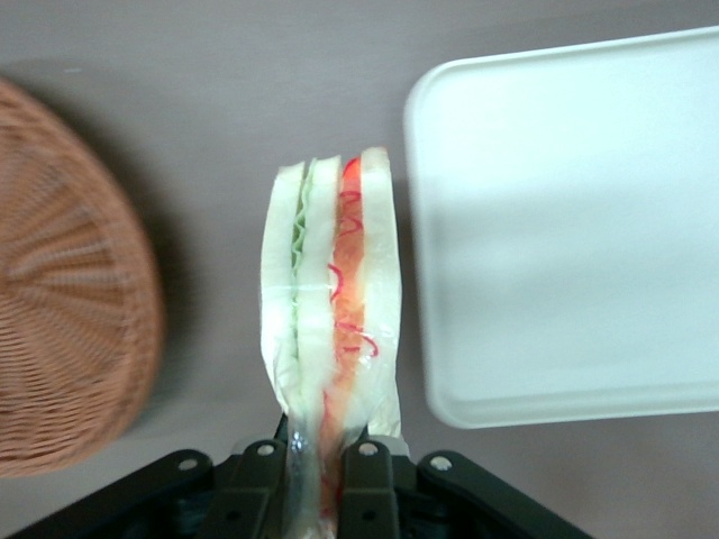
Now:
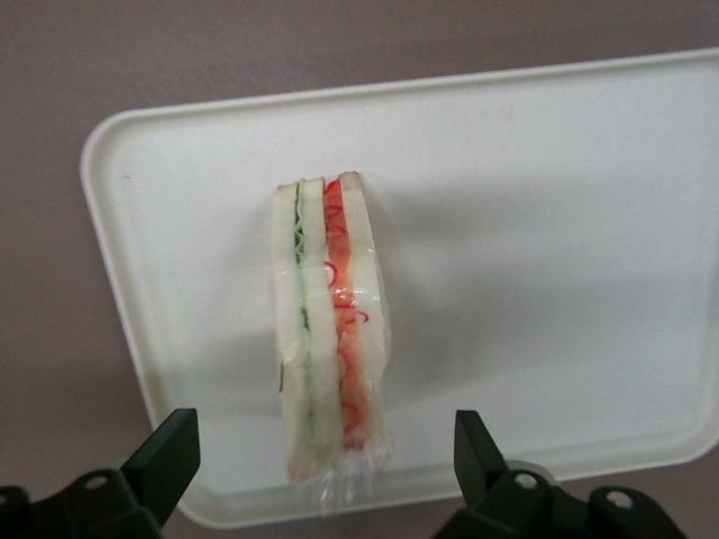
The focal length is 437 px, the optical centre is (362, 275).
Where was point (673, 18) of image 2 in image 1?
out of view
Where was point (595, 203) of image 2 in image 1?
out of view
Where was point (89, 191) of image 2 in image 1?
[403, 127]
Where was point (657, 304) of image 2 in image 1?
out of view
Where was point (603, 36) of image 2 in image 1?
out of view
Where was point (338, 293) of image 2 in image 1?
moved
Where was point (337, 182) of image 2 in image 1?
moved
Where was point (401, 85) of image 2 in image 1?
[682, 31]
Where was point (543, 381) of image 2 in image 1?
out of view
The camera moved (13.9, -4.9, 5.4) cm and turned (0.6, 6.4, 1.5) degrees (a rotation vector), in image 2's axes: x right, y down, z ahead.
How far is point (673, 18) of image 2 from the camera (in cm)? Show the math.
Match in image 1: out of view, so can't triangulate
Depth ~ 23.6 cm
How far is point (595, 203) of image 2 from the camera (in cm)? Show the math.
Match in image 1: out of view, so can't triangulate
Depth ~ 26.1 cm
